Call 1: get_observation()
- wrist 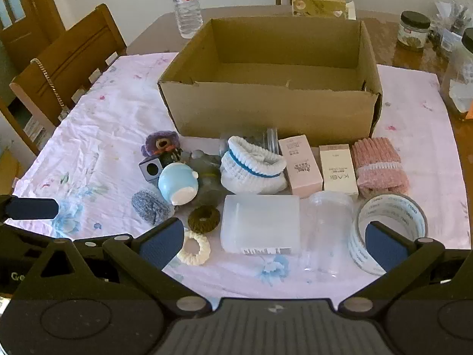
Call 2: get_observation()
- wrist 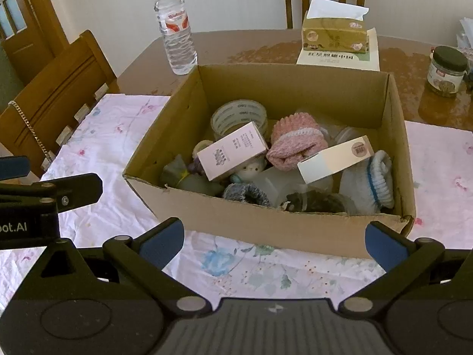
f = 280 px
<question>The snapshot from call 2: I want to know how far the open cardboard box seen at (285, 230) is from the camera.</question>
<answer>265 millimetres</answer>
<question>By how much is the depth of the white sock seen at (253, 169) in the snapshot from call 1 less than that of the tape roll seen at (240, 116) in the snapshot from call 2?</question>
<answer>141 millimetres</answer>
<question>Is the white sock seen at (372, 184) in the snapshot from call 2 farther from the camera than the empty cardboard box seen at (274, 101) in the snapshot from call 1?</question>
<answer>nope</answer>
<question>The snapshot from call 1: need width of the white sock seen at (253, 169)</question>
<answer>75 millimetres</answer>
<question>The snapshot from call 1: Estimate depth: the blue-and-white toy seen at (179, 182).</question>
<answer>307 millimetres</answer>
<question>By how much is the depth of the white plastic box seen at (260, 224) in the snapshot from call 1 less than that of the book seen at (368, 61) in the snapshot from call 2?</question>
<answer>219 millimetres</answer>
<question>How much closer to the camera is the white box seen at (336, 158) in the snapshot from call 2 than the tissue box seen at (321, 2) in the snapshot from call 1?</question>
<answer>346 millimetres</answer>
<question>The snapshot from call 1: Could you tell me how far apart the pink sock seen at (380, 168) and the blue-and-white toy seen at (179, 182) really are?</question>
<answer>243 millimetres</answer>
